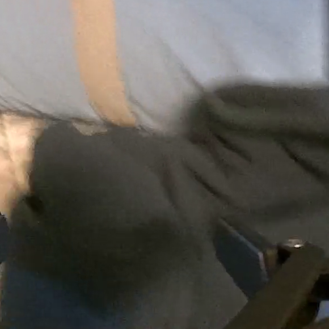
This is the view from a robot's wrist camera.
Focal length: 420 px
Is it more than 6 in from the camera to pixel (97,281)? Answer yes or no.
yes
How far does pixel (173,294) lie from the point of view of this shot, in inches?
Roughly 10.4 in from the viewpoint.
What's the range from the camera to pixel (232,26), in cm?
I'd estimate 32.4 cm.
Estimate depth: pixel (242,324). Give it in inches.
Pixel (242,324) sits about 2.6 in away.
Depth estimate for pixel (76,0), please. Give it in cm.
Pixel (76,0) sits about 34.6 cm away.
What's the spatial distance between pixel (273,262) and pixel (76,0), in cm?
31.6 cm
